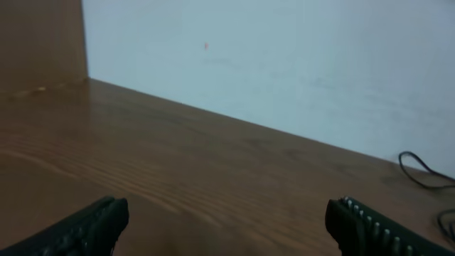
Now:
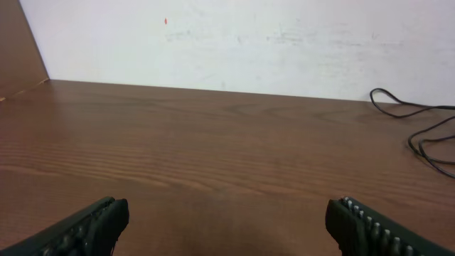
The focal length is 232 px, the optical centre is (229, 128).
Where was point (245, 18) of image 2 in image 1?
[285, 58]
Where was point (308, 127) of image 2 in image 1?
[329, 178]
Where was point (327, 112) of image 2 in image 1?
[350, 166]
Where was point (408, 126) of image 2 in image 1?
[437, 200]
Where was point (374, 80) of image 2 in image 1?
[405, 142]
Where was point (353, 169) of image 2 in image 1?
hidden
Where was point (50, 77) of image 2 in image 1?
[90, 76]
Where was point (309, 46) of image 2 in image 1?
[343, 96]
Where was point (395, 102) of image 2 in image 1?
[425, 169]
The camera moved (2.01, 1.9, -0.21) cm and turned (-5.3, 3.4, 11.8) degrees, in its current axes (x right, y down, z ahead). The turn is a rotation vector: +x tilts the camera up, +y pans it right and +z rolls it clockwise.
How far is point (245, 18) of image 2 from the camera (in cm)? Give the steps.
In image 1: (285, 58)
Lens distortion: small
Corrected for the turn = (285, 58) rotated by (5.3, -3.4, -11.8) degrees = (254, 26)
Shift in x = 254 - 245 = 9 px, too small to triangulate
Depth by eye: about 52.8 cm
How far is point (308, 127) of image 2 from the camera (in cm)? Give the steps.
In image 1: (329, 178)
Lens distortion: small
Corrected for the turn = (329, 178) rotated by (5.3, -3.4, -11.8) degrees = (318, 136)
Shift in x = 318 - 308 = 10 px
Pixels from centre = 318 - 229 = 89 px
Depth = (focal length * move right - pixels from centre * move ahead) / shift = (232 * 2.01 - 89 * (-0.21)) / 10 = (466.32 - (-18.69)) / 10 = 485.01 / 10 = 48.5 cm
